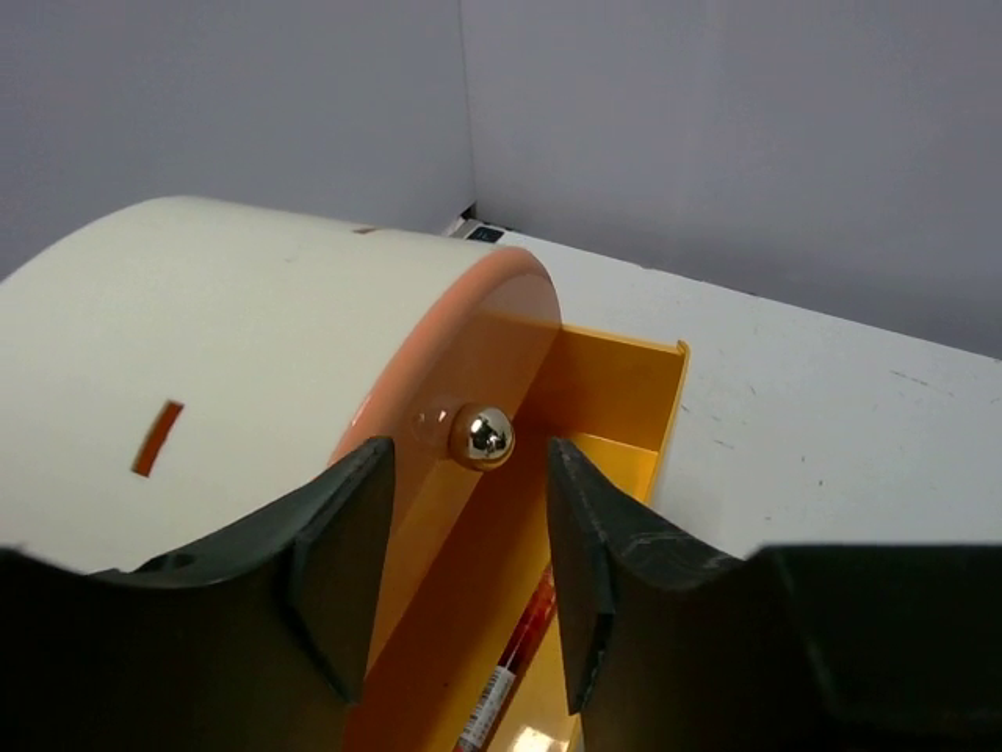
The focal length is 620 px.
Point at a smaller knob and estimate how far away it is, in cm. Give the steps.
Pixel: (481, 437)
Edges: (474, 469), (490, 406)
Apparent span = √((490 − 474)² + (469 − 406)²) = 65 px
True span ≈ 2.1 cm
Depth = focal length × true span / apparent span = 620 × 2.1 / 65 = 20.0 cm
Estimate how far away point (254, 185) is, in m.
0.46
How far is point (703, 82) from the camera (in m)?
0.53
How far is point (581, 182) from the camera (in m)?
0.65
